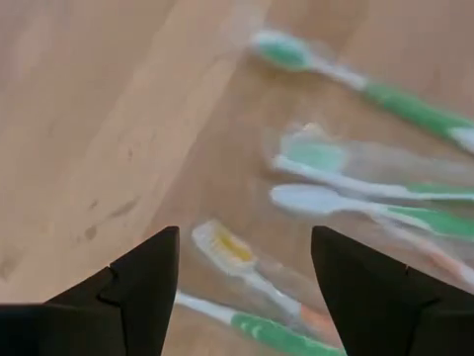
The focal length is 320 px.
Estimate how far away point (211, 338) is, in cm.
15.5
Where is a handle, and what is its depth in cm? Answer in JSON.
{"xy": [436, 120], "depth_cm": 17.2}
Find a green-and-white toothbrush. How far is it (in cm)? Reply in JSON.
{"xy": [278, 47], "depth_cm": 17.4}
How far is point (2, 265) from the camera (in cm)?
15.5
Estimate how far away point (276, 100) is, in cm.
17.2
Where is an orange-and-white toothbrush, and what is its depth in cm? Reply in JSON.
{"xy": [222, 246], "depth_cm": 16.1}
